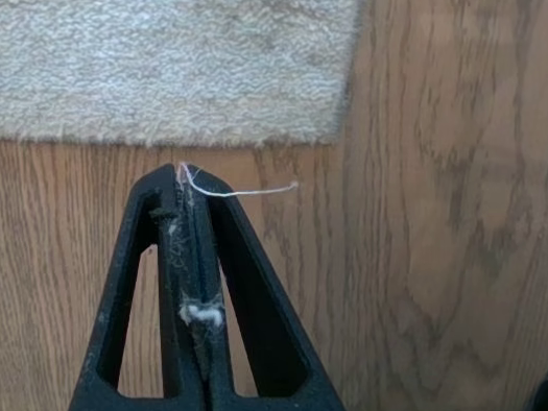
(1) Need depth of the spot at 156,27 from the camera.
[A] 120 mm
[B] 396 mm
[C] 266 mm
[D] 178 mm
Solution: B
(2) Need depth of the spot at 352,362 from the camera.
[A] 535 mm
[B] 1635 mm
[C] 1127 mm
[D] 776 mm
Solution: A
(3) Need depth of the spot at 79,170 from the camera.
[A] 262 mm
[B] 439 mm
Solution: B
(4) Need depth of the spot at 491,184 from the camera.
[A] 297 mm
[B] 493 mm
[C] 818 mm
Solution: B
